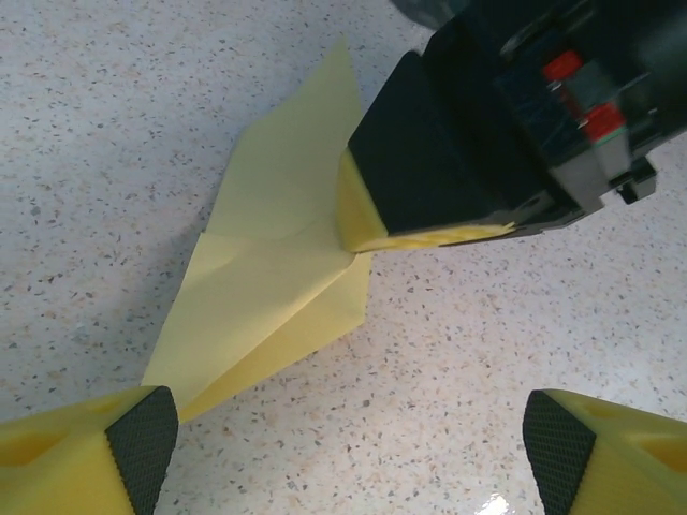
Q1. I'd like the distance from the camera to the spot at (403, 144). Measure in millimetres. No need to be exact.
A1. 128 mm

Q2. Okay, the spot at (311, 57) versus the spot at (37, 148): which one's closer to the camera?
A2. The spot at (37, 148)

Q3. How much distance lies between the spot at (403, 144) and the spot at (115, 68), point to point, in millimetres? No need to be exact.
A3. 225 mm

Q4. Camera-wise, the spot at (210, 33) or the spot at (202, 436), which is closer?
A4. The spot at (202, 436)

Q5. Check: the spot at (115, 68) nearer than 420 mm to camera?
A5. Yes

Q6. Can you measure the spot at (202, 436) to the spot at (210, 33), in millimetres? No need to be exact.
A6. 266 mm

Q7. Report the point-to-point distance between the spot at (311, 57) and the spot at (25, 35). Measure in millimetres. No need to be exact.
A7. 181 mm

